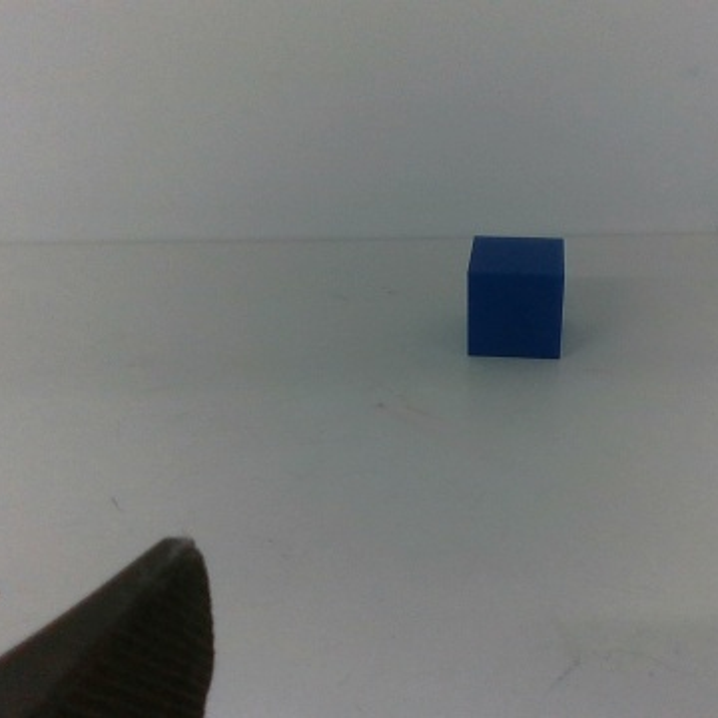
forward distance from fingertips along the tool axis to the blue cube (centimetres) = 35.2
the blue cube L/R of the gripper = right
